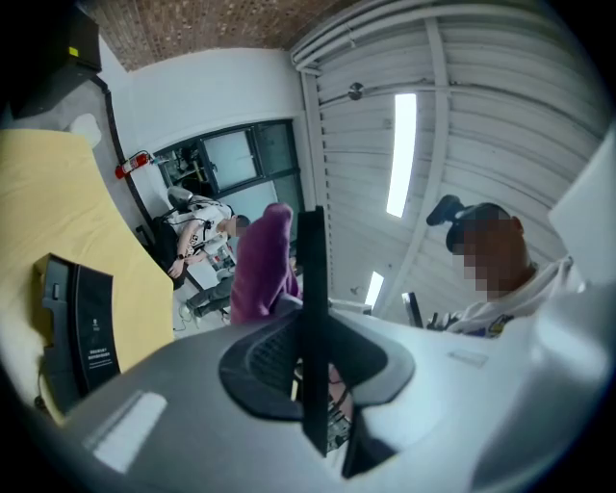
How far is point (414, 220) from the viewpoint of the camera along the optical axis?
1.553 metres

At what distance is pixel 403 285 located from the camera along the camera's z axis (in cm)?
206.1

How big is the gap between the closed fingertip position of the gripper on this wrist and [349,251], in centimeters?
293.4

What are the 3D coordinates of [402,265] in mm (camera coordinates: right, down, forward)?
(1236, 306, 1713)

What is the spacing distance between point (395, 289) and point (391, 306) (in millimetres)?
747

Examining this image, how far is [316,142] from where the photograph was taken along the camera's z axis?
213.0 centimetres

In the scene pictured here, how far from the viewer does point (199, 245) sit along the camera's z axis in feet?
3.904

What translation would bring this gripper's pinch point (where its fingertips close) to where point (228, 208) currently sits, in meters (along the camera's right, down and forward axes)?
(-0.839, -0.402, 1.255)

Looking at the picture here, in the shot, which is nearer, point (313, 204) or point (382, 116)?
point (382, 116)

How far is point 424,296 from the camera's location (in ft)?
5.839

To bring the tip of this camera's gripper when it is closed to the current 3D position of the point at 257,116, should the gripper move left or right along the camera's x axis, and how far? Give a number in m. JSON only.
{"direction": "left", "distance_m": 0.701}

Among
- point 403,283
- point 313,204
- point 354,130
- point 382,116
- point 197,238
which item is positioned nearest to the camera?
point 197,238

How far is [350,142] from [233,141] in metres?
1.701

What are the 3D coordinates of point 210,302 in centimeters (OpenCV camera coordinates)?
(-127.3, 78.2, 157.8)

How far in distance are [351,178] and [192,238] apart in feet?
7.099

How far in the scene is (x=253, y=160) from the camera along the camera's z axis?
6.733 ft

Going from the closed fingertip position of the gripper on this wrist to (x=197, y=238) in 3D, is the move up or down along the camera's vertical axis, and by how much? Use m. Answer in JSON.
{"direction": "up", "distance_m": 0.088}

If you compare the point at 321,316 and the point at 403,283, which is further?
the point at 403,283

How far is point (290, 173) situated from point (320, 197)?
71.9 cm

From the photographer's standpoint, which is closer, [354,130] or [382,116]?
[382,116]

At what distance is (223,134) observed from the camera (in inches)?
61.41

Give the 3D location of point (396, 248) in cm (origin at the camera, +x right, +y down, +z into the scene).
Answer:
(128.7, 9.9, 196.4)

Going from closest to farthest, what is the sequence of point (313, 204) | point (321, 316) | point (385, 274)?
point (321, 316), point (385, 274), point (313, 204)

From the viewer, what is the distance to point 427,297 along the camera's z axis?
5.711 ft

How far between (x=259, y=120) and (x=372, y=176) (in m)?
1.791

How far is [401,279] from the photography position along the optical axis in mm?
1875

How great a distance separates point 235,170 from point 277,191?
83.0 centimetres
